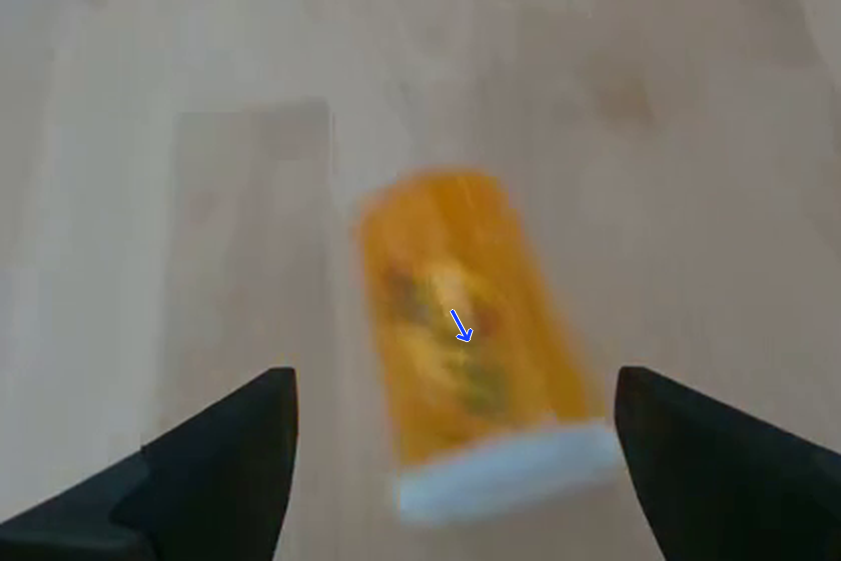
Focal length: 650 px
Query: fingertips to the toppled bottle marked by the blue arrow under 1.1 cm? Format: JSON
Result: {"estimate": false}
